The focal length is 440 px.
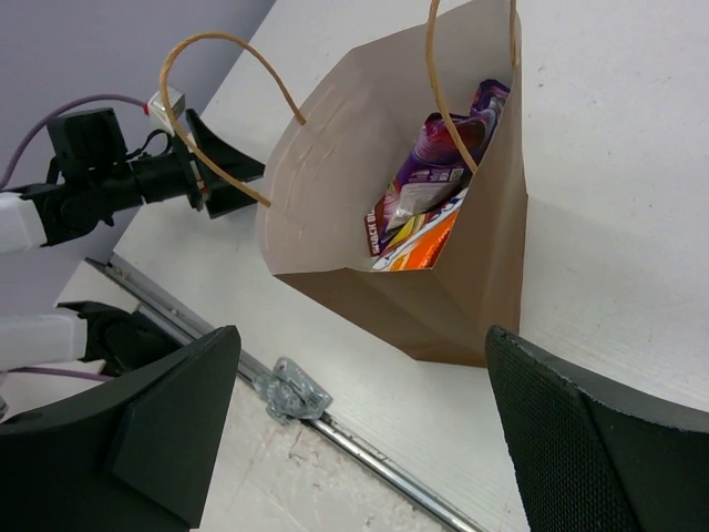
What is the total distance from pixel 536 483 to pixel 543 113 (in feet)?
1.75

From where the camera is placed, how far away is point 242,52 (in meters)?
0.88

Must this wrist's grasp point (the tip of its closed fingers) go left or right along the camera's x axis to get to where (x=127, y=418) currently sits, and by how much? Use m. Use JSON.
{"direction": "left", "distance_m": 0.042}

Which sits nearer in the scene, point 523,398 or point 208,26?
point 523,398

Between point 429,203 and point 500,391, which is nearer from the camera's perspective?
point 500,391

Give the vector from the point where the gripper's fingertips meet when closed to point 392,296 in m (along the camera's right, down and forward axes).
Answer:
(0.020, -0.003, 0.131)

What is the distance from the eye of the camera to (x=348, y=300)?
310 mm

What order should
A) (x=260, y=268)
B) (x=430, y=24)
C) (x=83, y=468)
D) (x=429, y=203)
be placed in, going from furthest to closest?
(x=260, y=268) → (x=429, y=203) → (x=430, y=24) → (x=83, y=468)

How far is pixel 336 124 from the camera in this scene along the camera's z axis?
1.139ft

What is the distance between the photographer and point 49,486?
6.0 cm

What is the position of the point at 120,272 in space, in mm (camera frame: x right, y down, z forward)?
(-425, -2, 756)

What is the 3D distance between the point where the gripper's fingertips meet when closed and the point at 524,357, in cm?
5.7

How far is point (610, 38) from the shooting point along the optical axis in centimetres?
53.8

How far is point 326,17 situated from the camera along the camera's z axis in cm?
76.3

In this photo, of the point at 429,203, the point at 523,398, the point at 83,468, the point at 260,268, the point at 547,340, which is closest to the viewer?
the point at 83,468

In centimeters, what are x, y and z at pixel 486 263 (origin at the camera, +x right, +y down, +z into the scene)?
(8.2, -0.6, 28.8)

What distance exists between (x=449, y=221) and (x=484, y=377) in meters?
0.24

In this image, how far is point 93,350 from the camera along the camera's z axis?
1.695 ft

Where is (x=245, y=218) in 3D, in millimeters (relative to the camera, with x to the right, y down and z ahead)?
(-183, -84, 677)

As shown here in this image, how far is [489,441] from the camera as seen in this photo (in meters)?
0.44

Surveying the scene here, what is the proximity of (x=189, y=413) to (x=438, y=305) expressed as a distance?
0.643ft

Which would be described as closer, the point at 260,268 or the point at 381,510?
the point at 381,510

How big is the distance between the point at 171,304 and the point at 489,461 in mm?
513

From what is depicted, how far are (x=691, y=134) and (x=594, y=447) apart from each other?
528mm

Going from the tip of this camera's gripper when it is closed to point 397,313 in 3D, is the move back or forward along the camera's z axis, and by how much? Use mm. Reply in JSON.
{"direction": "forward", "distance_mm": 166}

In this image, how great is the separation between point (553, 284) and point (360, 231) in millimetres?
226

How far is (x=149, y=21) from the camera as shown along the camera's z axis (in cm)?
73.1
